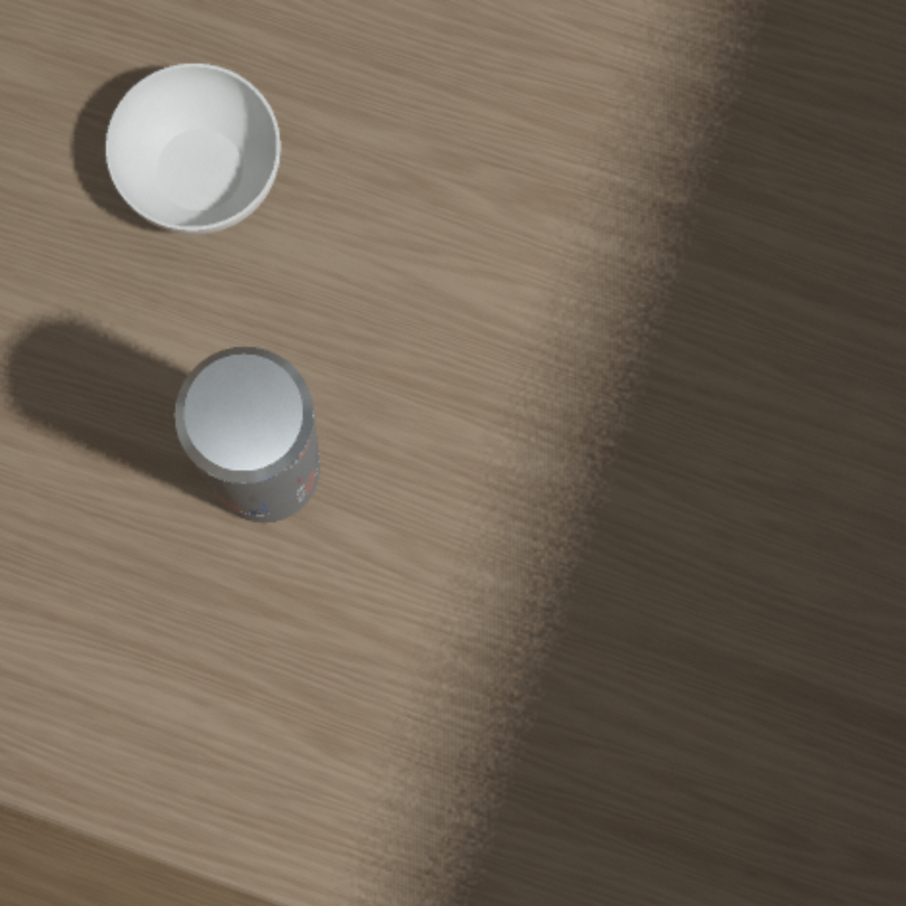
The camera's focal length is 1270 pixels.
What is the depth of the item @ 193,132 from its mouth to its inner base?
28 mm
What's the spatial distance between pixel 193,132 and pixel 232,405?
215 mm
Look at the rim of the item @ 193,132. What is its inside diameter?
79 mm
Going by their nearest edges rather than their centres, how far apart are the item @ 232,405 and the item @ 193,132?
86 mm
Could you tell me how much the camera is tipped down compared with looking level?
79°
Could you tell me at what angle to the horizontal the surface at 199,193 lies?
0°
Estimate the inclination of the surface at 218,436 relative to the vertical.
90°
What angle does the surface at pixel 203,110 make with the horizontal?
38°
